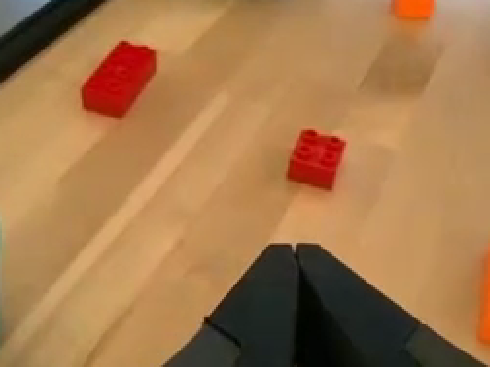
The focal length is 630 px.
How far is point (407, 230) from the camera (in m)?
0.402
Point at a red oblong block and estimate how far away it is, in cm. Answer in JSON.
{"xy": [119, 78], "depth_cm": 46.6}
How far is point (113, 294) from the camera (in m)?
0.356
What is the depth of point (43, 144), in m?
0.438
